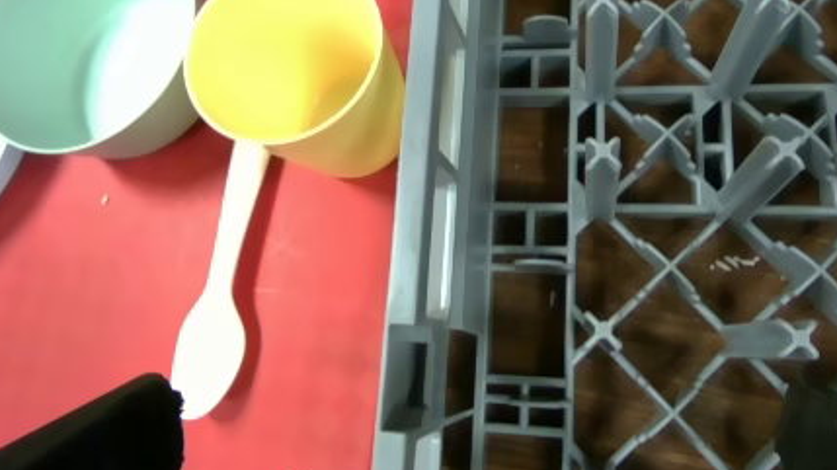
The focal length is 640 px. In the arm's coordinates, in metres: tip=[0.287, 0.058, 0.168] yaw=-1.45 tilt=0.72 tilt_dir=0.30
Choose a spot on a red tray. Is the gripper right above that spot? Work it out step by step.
Red tray: pixel (8, 326)
Where the gripper would land: (542, 377)
Error right in the image ≈ -0.269 m
Error up in the image ≈ 0.020 m
Image right, in the arm's axes = (cos(yaw), sin(yaw)) = (cos(-1.45), sin(-1.45)) = (0.121, -0.993)
Image up, in the arm's axes = (-sin(yaw), cos(yaw)) = (0.993, 0.121)
Move = error right × image right + error up × image up = -0.269 × (0.121, -0.993) + 0.020 × (0.993, 0.121) = (-0.013, 0.270) m
New position = tip + move = (0.287, 0.058) + (-0.013, 0.270) = (0.274, 0.328) m
Distance to move = √((-0.013)² + 0.270²) = 0.270 m
Lined up (within 0.02 m)? 0.270 ≥ 0.02, so no
